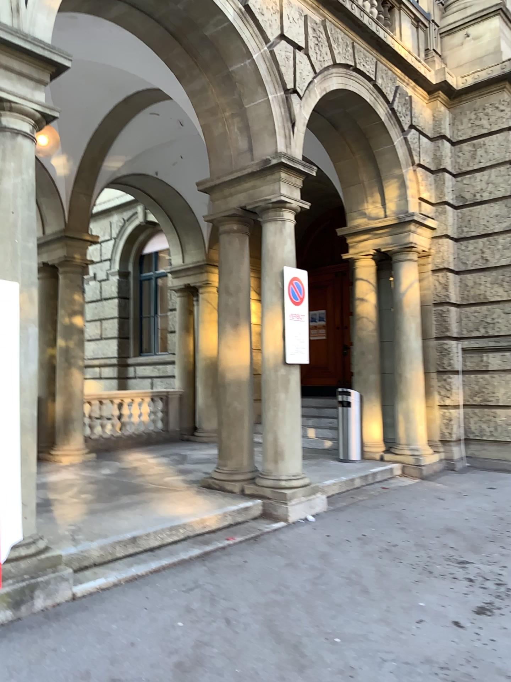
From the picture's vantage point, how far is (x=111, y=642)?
10.5 feet

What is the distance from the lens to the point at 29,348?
147 inches

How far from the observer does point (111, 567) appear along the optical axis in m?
4.16

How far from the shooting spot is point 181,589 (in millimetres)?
3869

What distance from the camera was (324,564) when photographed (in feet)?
14.1

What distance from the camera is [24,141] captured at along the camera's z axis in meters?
3.88

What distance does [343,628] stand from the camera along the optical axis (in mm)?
3320

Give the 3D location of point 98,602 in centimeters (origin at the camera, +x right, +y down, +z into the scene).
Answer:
(-101, 173, 366)

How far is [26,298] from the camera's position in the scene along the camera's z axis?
3.73 meters

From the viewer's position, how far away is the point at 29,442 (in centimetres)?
372

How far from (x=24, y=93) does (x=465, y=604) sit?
14.7 feet

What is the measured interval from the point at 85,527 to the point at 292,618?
1995 mm

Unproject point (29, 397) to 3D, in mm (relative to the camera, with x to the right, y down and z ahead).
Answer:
(-1483, 417, 3730)

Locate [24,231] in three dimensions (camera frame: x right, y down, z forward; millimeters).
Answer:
(-1539, -679, 3783)
